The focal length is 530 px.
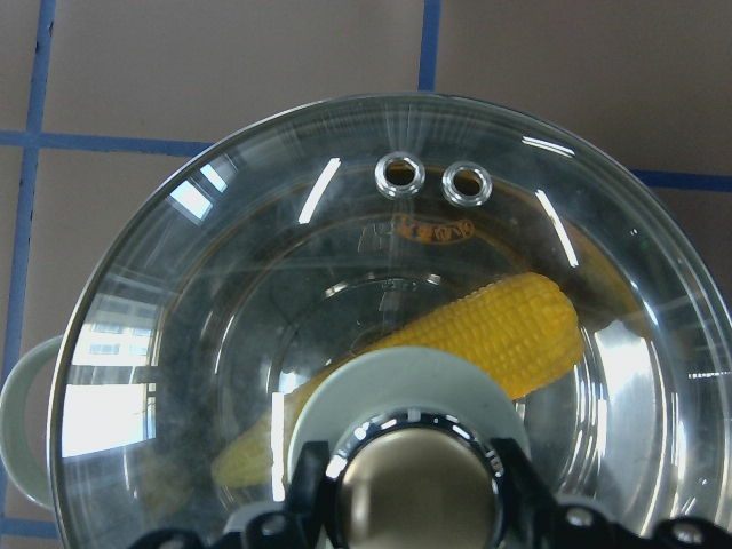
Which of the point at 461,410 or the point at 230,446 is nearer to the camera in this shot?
the point at 461,410

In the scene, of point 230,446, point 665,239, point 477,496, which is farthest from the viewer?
point 230,446

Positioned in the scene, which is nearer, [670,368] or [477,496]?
[477,496]

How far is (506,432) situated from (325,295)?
10.3 cm

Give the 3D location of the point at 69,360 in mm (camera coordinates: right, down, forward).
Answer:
(-104, 31, 180)

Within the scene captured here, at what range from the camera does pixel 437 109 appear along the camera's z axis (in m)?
0.188

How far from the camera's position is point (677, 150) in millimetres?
321

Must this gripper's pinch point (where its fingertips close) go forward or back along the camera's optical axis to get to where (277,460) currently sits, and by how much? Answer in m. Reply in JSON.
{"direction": "forward", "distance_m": 0.055}

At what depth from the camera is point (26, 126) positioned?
33.0 cm

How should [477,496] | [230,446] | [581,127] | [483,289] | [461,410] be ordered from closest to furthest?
[477,496] < [461,410] < [230,446] < [483,289] < [581,127]

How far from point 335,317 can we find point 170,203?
8.2 cm

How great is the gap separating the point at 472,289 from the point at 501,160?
0.066m

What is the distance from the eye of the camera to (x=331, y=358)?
235 mm

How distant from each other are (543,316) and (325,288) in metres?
0.094

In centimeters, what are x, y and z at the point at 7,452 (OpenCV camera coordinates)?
(-13.9, 6.9, 20.0)

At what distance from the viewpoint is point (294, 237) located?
0.691 feet

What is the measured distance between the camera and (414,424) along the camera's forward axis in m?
0.129

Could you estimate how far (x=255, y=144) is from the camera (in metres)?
0.190

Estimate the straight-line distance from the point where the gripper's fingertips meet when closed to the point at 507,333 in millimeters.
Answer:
87

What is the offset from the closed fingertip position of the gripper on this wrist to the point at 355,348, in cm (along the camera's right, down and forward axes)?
(-1.9, -2.5, 7.8)

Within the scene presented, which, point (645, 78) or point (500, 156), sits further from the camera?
point (645, 78)

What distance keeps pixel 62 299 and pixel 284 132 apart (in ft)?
0.718

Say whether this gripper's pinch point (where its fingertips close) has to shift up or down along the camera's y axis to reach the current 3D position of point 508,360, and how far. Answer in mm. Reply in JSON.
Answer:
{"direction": "up", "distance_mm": 22}

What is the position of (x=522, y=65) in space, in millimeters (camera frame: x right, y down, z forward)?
(92, -126, 325)

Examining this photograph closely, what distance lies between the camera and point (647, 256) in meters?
0.189

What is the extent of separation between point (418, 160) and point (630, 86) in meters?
0.203

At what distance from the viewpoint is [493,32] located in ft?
1.071
